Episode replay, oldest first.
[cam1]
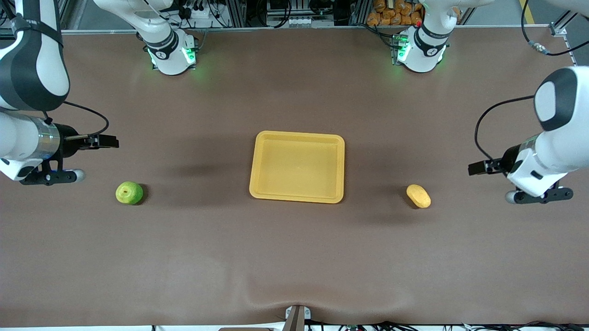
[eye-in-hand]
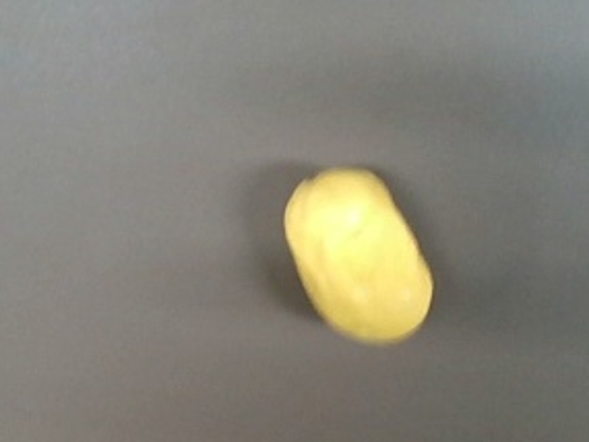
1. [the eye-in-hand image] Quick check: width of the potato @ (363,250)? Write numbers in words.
Two inches.
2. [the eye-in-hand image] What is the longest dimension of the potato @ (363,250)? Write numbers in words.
Three inches.
